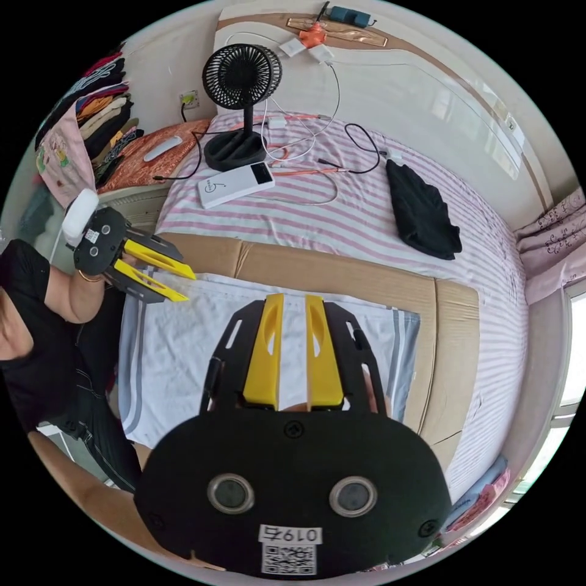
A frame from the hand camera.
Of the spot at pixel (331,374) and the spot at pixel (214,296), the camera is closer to the spot at pixel (331,374).
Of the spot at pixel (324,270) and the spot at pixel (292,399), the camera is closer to the spot at pixel (292,399).
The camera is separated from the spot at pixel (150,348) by 10.2 in.
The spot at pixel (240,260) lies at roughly 12.7 in from the camera.
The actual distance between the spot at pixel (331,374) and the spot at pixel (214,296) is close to 11.0 in.
